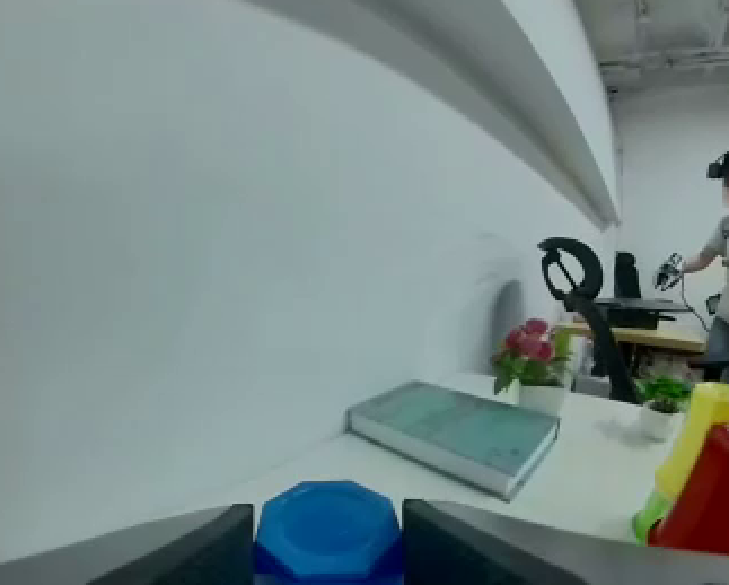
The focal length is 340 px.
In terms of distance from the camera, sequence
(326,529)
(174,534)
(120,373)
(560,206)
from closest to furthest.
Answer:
1. (174,534)
2. (326,529)
3. (120,373)
4. (560,206)

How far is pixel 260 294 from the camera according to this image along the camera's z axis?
0.36 m

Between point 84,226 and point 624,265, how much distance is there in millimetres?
4611

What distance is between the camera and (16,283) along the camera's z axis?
0.19m

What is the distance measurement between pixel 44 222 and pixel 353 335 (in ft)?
1.25

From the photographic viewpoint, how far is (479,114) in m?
0.80

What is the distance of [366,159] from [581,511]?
0.51 metres

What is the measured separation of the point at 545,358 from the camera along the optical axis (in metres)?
0.44

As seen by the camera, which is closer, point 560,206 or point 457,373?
point 457,373

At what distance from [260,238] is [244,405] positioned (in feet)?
0.61

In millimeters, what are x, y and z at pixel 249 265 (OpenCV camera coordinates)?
(-122, -31, 353)

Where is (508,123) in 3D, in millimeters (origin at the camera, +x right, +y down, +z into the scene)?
(437, -516, 972)

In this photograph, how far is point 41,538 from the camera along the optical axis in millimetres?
175

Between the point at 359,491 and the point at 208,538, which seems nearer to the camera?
the point at 208,538

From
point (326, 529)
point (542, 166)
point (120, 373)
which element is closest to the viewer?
point (326, 529)

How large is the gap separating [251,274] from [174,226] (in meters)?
0.10

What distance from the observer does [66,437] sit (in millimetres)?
210

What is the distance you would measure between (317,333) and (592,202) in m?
2.87

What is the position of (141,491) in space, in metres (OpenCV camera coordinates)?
(-0.217, 0.190, 0.254)

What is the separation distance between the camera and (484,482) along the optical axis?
1.053 feet

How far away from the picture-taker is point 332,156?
1.454 ft

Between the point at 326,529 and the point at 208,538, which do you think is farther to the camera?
the point at 326,529

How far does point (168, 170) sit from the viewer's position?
0.29 m
